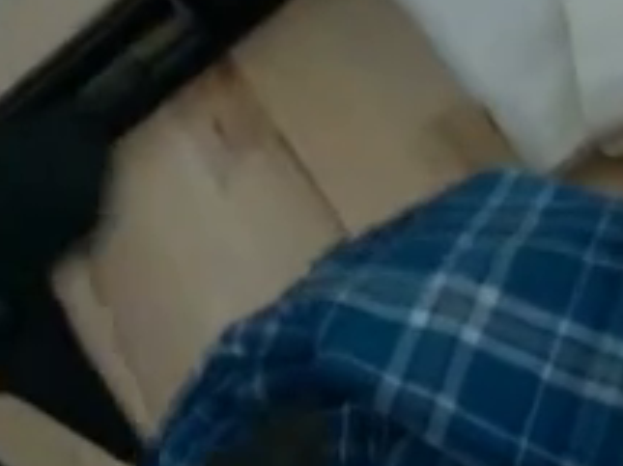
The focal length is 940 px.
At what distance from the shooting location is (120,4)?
0.588m

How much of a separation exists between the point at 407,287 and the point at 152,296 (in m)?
0.233

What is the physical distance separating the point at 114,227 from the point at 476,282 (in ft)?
0.950

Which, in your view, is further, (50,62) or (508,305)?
(50,62)

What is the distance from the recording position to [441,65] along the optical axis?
48.4 cm

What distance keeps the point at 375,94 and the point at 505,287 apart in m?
0.211

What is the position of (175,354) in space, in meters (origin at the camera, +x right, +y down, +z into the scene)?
(-0.069, 0.063, 0.492)

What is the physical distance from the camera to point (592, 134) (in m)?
0.398

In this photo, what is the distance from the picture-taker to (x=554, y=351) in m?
0.298

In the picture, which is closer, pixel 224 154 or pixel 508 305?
pixel 508 305

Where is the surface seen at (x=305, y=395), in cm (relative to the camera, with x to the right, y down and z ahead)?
(-0.1, 5.5, 31.7)

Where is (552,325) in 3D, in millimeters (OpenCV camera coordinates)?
(79, 30, 303)

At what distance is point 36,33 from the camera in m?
0.639

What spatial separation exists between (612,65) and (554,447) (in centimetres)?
18.2

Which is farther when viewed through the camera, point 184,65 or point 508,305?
point 184,65

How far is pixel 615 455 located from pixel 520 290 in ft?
0.202

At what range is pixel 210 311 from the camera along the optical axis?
492 mm

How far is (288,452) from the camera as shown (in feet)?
0.288

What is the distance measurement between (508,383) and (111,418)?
0.432 ft

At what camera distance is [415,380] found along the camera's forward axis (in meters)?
0.290

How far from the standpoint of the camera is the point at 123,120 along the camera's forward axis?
1.852 ft
